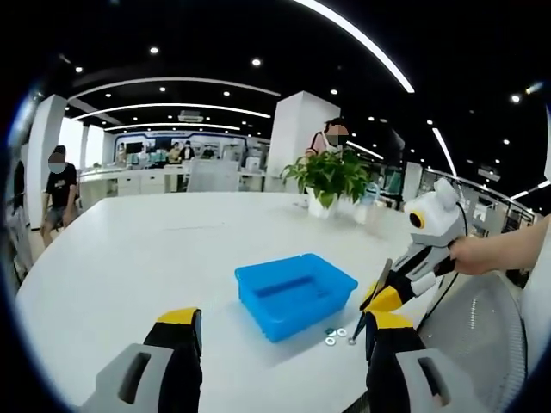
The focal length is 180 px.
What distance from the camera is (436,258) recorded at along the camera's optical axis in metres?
0.161

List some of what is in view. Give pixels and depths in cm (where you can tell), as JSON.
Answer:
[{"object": "tweezers", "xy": [384, 274]}, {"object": "blue container", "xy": [293, 293], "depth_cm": 31.0}, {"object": "washers", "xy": [342, 331], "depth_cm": 23.4}, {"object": "counter", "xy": [156, 259], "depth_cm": 32.4}]

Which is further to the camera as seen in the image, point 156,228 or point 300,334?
point 156,228

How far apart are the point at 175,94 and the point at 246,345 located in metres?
4.706

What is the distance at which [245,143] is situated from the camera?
4.731m

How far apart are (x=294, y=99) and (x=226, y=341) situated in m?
3.540

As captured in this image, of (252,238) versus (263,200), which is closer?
(252,238)

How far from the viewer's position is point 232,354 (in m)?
0.177

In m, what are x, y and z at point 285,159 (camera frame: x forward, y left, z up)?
(3.091, 0.004, 1.151)

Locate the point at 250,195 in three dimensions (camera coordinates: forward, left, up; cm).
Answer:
(109.7, 21.3, 17.6)

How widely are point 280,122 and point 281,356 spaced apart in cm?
366.7

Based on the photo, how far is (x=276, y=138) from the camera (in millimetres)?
3281

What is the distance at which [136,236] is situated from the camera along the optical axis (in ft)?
1.279

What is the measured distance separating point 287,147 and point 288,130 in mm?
336

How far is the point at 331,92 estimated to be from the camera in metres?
2.712

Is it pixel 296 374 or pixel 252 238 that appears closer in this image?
pixel 296 374

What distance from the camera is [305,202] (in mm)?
1133

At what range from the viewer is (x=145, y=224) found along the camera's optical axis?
0.474 m
